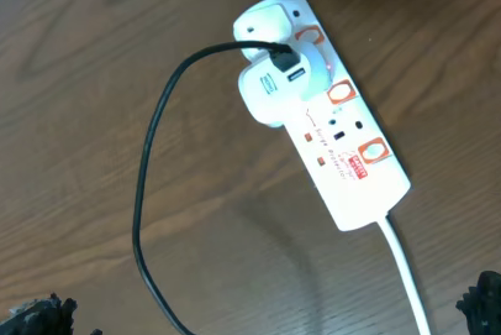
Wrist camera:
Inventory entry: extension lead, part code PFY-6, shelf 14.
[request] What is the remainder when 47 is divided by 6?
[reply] The remainder is 5.
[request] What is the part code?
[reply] PFY-6
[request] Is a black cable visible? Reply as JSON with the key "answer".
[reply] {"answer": "yes"}
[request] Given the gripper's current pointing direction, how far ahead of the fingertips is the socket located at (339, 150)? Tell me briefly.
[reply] Approx. 224 mm.
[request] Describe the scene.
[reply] A power strip with reddish-orange switches lies on a brown wood-grain surface, with plugs fitted at its upper end. A black cable runs from one of the plugs and curves down towards the bottom of the view. Dark gripper parts show at the lower corners.
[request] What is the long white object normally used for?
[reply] It is used to power several electrical devices from a single outlet.
